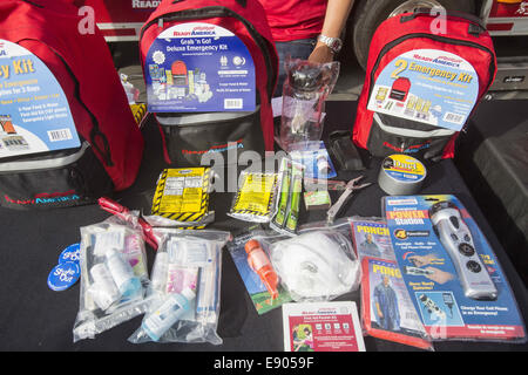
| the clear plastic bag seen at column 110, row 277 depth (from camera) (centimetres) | 63 |
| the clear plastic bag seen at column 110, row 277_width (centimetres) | 11 |
